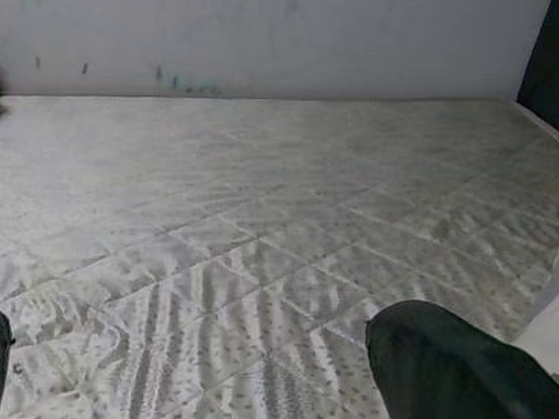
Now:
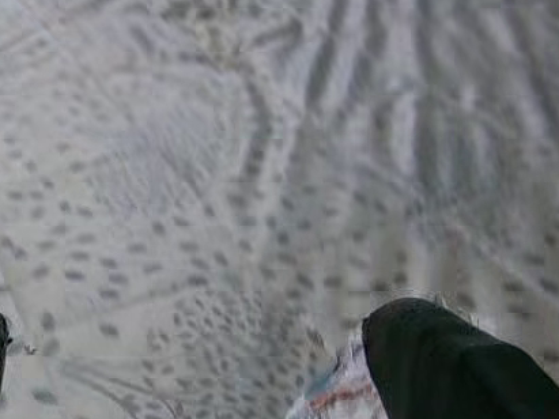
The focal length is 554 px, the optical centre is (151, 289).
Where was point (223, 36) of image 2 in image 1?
[78, 365]
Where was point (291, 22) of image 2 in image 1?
[121, 340]
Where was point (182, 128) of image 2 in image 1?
out of view
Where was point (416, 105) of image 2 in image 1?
[195, 413]
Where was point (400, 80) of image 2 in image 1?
[187, 390]
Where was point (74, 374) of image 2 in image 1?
out of view
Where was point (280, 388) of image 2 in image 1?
out of view
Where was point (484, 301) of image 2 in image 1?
out of view
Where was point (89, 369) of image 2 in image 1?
out of view
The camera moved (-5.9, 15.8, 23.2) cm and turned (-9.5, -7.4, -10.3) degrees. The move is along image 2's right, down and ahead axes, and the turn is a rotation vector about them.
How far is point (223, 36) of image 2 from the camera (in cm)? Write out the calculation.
Same point in image 1: (78, 365)
Lens distortion: small
Without the rotation = (78, 365) rotated by (9.5, 7.4, 10.3) degrees = (146, 265)
Disparity in y = 265 - 36 = 229 px
Pixels from centre = 265 - 289 = -24 px
Depth = (focal length × move down - pixels from centre × move ahead) / disparity = (554 × 15.8 - (-24) × 23.2) / 229 = (8753.2 - (-556.8)) / 229 = 9310 / 229 = 40.7 cm
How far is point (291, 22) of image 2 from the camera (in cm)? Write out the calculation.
Same point in image 1: (121, 340)
Lens distortion: small
Without the rotation = (121, 340) rotated by (9.5, 7.4, 10.3) degrees = (192, 249)
Disparity in y = 249 - 22 = 227 px
Pixels from centre = 249 - 289 = -40 px
Depth = (focal length × move down - pixels from centre × move ahead) / disparity = (554 × 15.8 - (-40) × 23.2) / 227 = (8753.2 - (-928)) / 227 = 9681.2 / 227 = 42.6 cm
